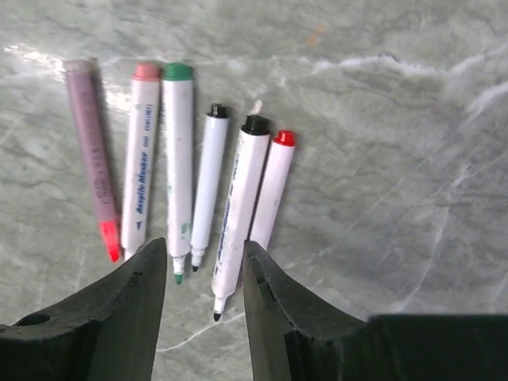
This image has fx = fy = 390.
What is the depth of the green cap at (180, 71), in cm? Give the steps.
Real span ≈ 1.2 cm
Edges: (164, 71), (191, 71)
Span in the image = 191 - 164 = 27 px
Distance = focal length × real span / span in the image = 390 × 1.2 / 27 = 17.3 cm
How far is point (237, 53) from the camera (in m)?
0.168
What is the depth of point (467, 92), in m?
0.152
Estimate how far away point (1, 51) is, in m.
0.196
